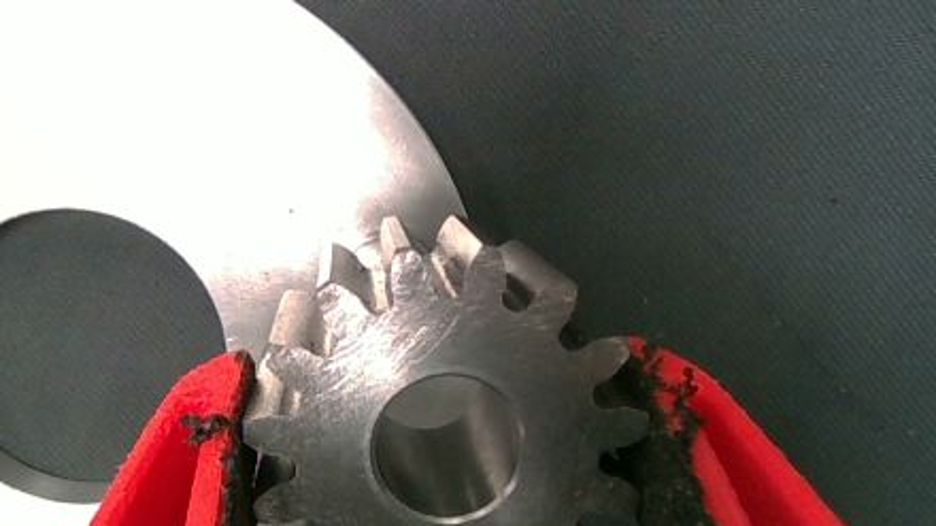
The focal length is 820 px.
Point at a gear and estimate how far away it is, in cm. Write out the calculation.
Position in the image: (430, 505)
Edge pixels: (261, 375), (632, 492)
Size in pixels = sqrt((632 - 261)**2 + (492 - 375)**2) = 389 px
True size ~ 4.0 cm
Distance = focal length * true size / size in pixels = 820 * 4.0 / 389 = 8.4 cm
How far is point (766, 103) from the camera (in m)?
0.136
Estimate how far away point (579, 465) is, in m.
0.082
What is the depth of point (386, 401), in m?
0.081
